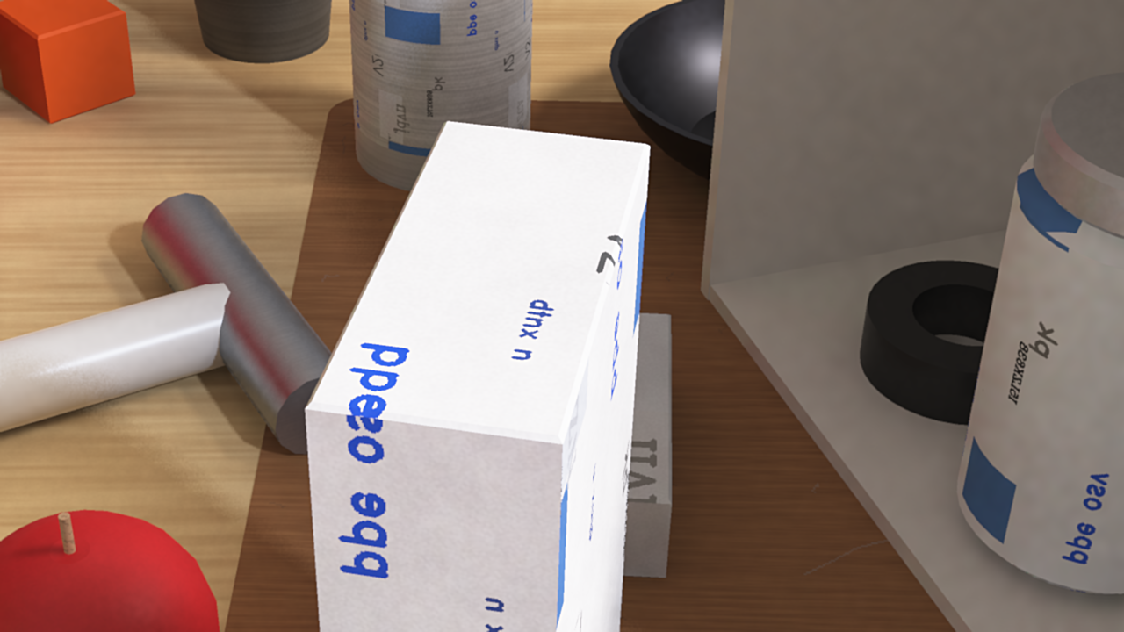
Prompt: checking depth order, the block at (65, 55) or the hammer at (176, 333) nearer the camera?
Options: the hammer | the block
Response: the hammer

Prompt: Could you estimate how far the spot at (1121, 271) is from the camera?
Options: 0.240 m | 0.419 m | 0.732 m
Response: 0.419 m

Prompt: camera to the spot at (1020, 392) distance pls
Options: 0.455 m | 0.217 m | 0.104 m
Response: 0.455 m

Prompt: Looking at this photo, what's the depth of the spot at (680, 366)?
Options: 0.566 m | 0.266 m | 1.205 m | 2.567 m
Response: 0.566 m

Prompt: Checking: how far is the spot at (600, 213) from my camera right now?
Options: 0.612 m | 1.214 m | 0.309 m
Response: 0.309 m

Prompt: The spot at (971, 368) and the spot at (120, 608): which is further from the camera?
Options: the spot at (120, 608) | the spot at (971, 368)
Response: the spot at (971, 368)

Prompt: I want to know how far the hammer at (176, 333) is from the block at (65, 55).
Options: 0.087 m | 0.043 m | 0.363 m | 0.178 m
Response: 0.178 m

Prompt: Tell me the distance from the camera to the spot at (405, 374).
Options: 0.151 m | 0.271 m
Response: 0.271 m

